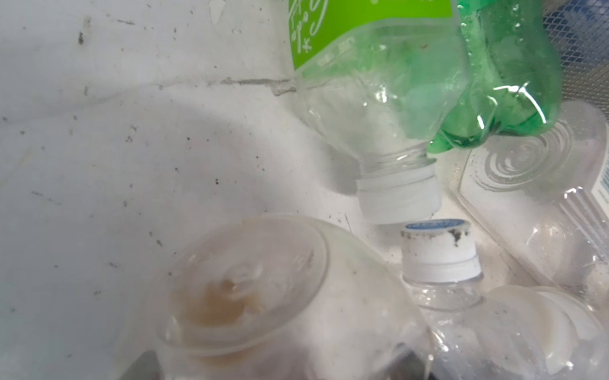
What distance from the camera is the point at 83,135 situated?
0.335 ft

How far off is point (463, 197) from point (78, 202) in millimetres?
200

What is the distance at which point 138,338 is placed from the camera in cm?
10.9

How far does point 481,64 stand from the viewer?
0.449 ft

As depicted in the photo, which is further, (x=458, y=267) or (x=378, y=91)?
(x=458, y=267)

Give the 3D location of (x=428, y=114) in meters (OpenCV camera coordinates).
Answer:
(0.045, -0.026, 0.121)

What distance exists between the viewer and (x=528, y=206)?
0.17 meters

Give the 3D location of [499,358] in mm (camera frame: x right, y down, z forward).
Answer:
(75, 61, 130)

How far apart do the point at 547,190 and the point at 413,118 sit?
0.09m

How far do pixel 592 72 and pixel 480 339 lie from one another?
0.546 feet

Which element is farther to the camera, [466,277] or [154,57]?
[466,277]

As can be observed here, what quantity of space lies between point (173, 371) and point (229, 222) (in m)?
0.06

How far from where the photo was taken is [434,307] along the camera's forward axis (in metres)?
0.14

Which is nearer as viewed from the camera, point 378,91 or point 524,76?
point 378,91

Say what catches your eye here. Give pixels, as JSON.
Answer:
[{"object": "clear plastic bottle", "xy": [251, 297]}]

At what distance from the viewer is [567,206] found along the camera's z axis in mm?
156

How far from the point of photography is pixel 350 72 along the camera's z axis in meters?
0.11

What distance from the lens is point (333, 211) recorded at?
0.503 feet
